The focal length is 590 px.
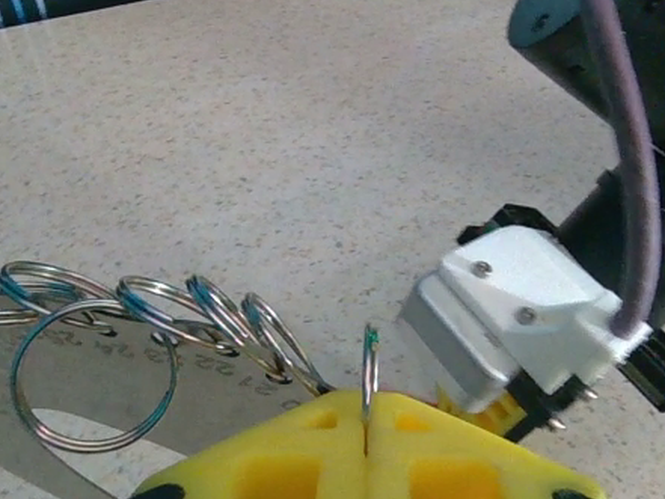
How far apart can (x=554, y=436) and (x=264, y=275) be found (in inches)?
6.99

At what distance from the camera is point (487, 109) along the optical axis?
46.8 centimetres

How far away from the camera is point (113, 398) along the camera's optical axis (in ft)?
0.38

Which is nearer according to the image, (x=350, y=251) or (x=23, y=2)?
(x=350, y=251)

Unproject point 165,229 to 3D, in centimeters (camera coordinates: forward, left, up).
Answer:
(36.6, 10.3, 1.3)

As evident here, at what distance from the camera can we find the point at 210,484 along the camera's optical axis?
67 mm

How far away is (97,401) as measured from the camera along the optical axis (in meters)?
0.12

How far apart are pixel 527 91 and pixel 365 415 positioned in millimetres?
464

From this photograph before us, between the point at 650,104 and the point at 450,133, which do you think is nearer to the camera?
the point at 650,104

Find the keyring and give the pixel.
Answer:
(201, 308)

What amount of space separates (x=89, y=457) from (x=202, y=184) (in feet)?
0.59

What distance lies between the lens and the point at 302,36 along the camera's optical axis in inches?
20.54

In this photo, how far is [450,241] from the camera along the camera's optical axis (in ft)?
1.22

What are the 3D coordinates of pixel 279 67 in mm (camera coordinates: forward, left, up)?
(489, 44, 154)

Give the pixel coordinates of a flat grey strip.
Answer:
(24, 460)

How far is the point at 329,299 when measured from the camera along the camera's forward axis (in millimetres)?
339

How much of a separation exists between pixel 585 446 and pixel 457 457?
0.26 metres

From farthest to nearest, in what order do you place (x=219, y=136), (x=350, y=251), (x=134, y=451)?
(x=219, y=136), (x=350, y=251), (x=134, y=451)

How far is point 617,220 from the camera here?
0.21 metres
